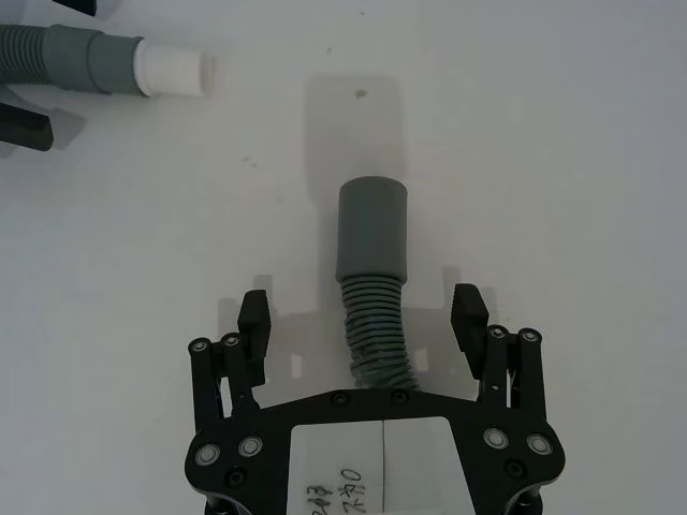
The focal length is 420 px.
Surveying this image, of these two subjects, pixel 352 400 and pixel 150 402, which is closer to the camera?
pixel 352 400

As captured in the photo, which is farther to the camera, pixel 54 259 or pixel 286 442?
pixel 54 259

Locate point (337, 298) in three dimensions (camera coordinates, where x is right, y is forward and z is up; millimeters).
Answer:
(-2, 198, -19)

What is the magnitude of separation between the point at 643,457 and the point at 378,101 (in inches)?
7.96

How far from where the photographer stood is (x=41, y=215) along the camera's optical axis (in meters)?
0.21

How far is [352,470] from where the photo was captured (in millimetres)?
99

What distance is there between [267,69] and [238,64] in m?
0.02

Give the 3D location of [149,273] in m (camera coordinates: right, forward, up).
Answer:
(-0.092, 0.204, -0.007)

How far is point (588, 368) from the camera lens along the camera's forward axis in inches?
7.39

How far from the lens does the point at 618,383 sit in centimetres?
18.6

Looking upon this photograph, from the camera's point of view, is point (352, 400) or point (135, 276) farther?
point (135, 276)

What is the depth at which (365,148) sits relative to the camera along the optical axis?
211 mm

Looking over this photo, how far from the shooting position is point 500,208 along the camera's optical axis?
0.20 m

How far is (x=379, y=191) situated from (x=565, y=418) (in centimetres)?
12.9

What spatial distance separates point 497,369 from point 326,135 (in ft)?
0.45

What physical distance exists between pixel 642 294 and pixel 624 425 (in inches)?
2.32

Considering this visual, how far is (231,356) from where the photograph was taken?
0.15 metres

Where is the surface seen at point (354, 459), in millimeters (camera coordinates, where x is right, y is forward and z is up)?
(3, 102, -49)

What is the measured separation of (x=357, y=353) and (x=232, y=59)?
16.7cm

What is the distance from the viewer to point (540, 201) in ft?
0.66

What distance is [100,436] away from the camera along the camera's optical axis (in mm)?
189
